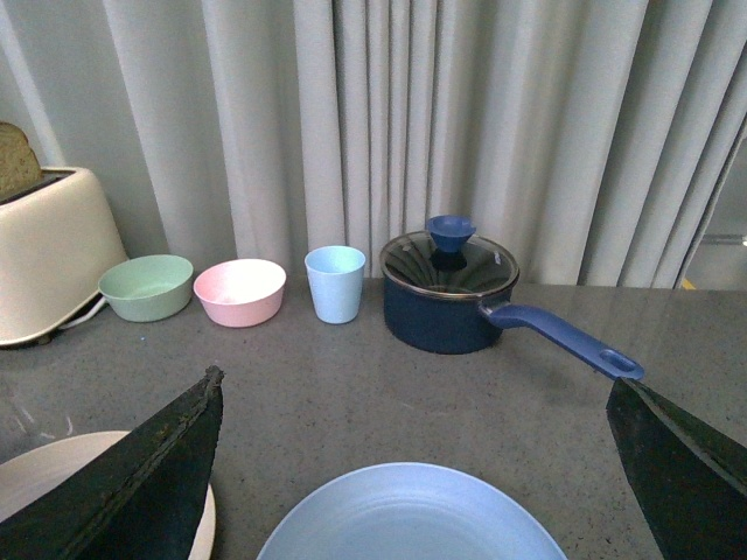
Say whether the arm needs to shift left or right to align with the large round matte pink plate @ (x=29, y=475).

I'm going with left.

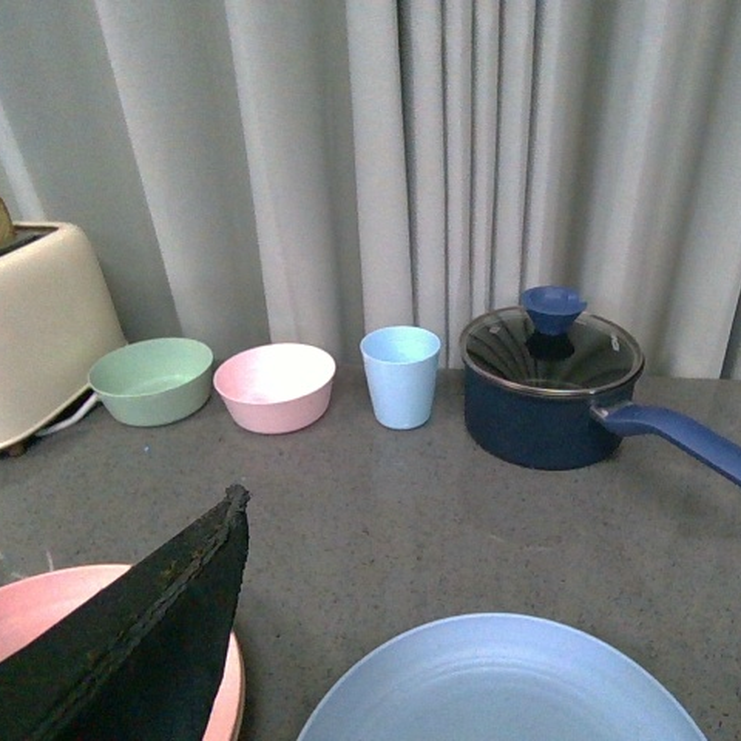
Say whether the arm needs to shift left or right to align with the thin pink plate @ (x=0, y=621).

I'm going with left.

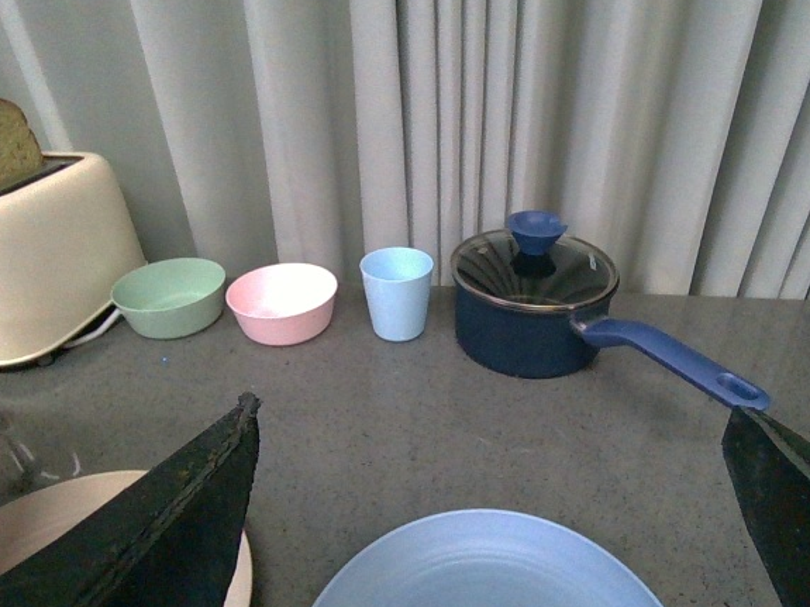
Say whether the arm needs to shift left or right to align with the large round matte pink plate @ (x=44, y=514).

I'm going with left.

